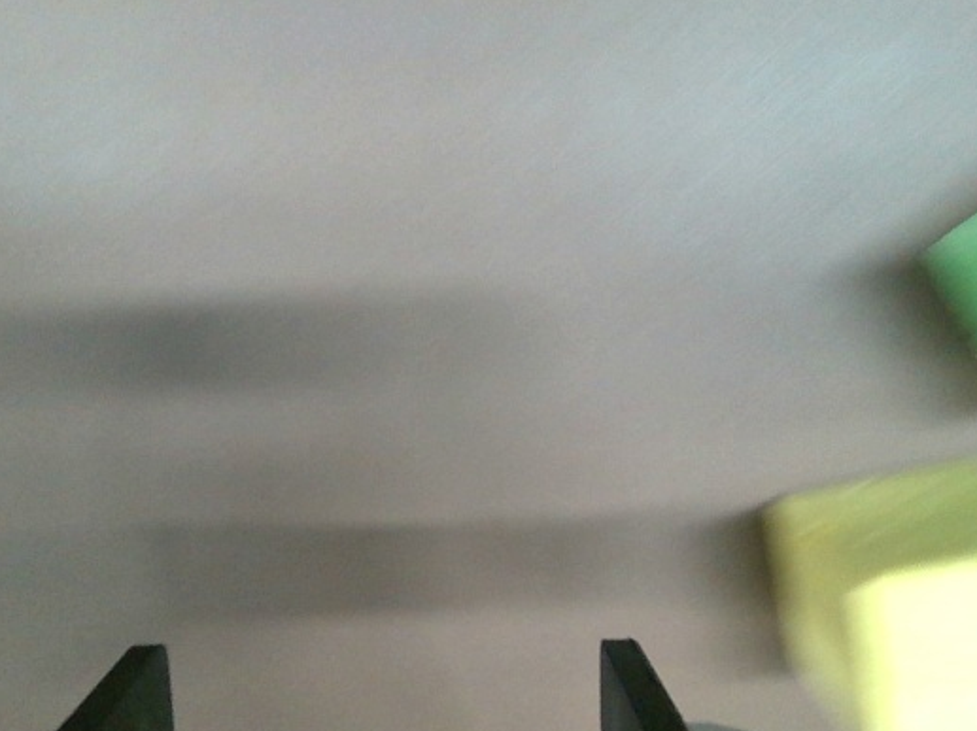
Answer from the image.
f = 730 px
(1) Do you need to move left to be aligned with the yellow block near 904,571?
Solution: no
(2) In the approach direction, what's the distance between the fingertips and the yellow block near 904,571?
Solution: Only counting the approach direction, the yellow block near 904,571 is forward of the fingertip plane by 25 millimeters.
